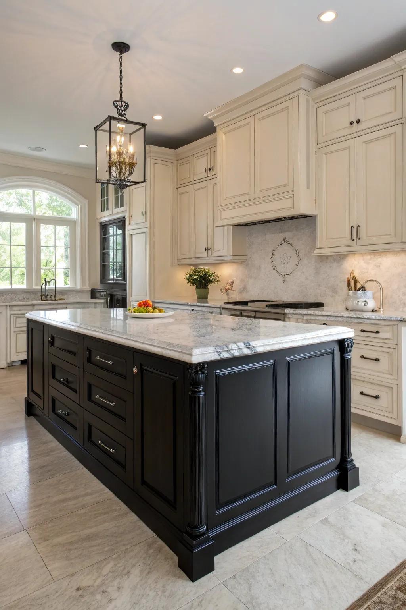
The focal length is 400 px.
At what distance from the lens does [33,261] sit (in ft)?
21.2

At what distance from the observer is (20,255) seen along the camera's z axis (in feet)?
20.8

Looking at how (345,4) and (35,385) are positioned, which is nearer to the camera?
(345,4)

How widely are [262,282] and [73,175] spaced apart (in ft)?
12.8

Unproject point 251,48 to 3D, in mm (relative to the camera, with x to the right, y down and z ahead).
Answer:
(399, -2086, 3289)

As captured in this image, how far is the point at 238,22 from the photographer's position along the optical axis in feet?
9.70

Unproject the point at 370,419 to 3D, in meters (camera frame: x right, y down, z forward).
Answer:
(1.37, 0.93, 3.29)

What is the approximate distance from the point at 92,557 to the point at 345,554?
3.53 feet

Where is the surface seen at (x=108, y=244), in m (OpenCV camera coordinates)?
(-1.57, -1.00, 6.68)

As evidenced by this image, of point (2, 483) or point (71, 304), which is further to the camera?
point (71, 304)

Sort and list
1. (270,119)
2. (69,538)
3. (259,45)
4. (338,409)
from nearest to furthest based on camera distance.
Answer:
(69,538), (338,409), (259,45), (270,119)

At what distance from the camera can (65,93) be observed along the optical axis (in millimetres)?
4102

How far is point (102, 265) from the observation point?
22.7 feet

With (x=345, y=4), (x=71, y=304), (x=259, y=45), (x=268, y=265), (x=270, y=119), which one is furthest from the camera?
(x=71, y=304)

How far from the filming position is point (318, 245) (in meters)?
3.73

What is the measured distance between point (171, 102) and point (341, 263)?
2.46 metres

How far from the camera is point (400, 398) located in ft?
9.77

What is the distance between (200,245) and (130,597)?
4.22 metres

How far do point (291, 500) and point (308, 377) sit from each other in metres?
0.61

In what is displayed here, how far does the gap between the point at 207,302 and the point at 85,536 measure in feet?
10.7

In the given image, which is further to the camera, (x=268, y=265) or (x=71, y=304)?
(x=71, y=304)

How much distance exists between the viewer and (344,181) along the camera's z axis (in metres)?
3.50

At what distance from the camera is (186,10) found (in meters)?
2.82
